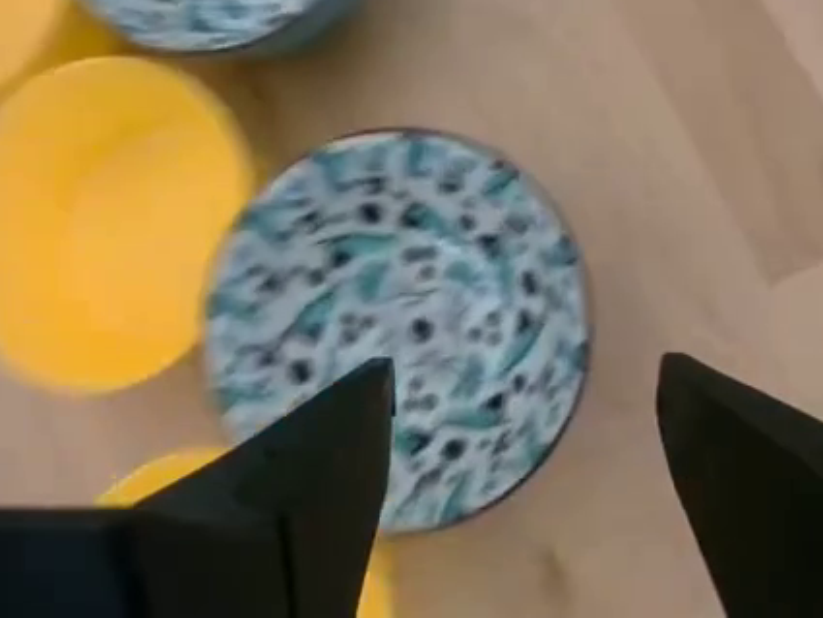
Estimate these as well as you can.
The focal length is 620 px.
How far are the gripper fingertips from the patterned bowl seen at (399, 256)? 12 centimetres
fingertips to the yellow bowl seen at (105, 181) under 10 centimetres? Write 1 for yes and 0 for no. 0
